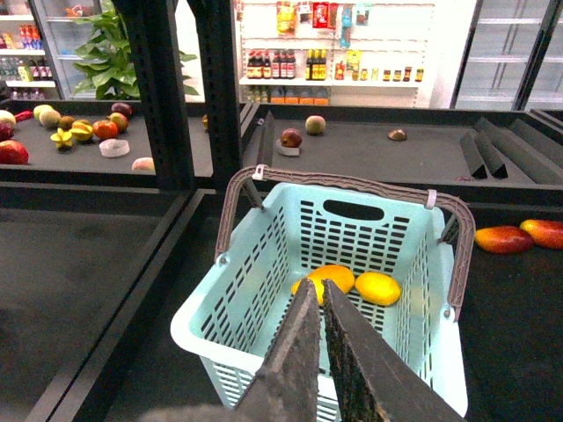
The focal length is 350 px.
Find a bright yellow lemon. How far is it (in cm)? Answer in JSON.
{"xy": [379, 287], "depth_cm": 61.9}
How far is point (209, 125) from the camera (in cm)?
82.1
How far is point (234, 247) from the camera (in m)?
0.474
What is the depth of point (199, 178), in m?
0.962
